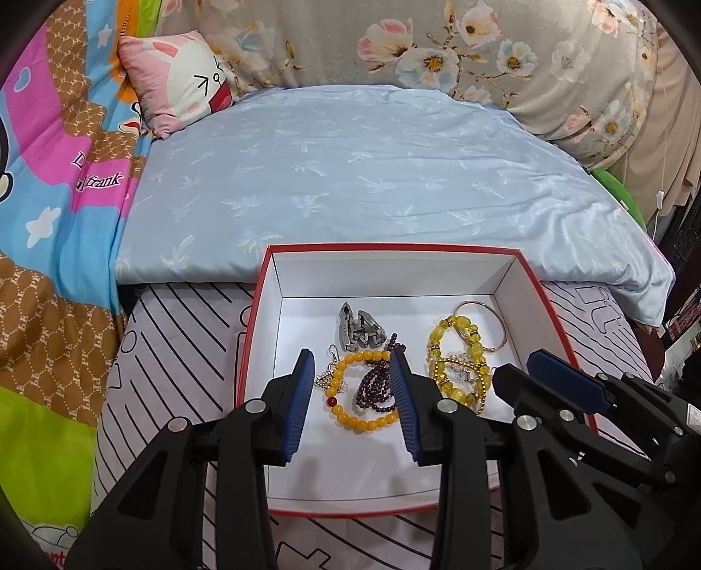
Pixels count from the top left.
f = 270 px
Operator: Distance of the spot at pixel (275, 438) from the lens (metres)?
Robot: 0.067
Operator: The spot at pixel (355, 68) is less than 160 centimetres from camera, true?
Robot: Yep
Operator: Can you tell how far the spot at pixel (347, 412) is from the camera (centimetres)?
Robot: 18.2
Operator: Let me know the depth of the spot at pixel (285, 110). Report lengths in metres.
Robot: 0.572
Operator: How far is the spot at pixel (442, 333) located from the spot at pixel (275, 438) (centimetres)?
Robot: 18.9
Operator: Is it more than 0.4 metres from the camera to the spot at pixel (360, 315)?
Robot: Nope
